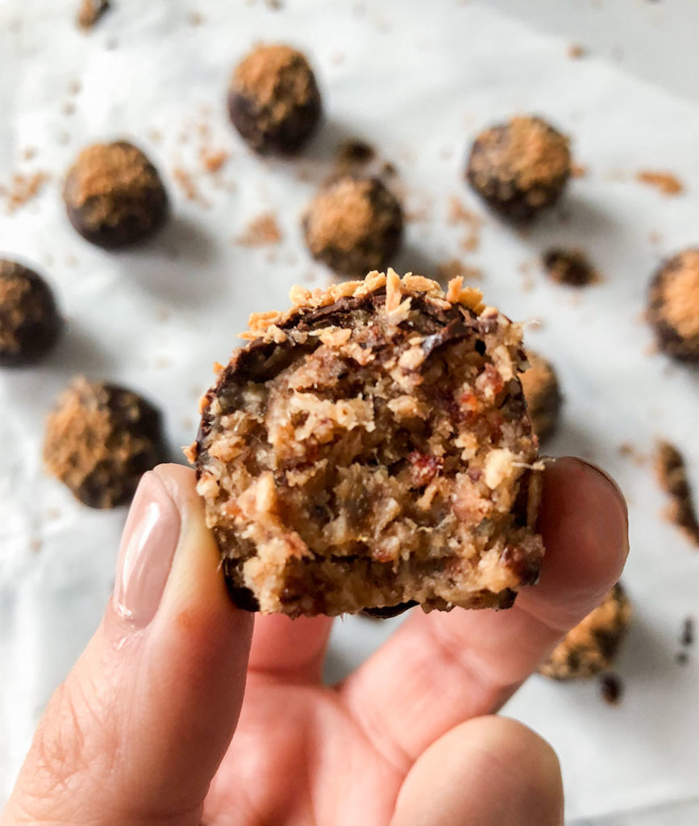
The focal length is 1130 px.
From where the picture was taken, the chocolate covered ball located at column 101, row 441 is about 26.9cm away.
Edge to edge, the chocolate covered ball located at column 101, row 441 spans 3.0cm.
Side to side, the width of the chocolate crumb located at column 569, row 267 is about 1.0cm.
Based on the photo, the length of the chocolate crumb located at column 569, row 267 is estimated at 1.6cm.
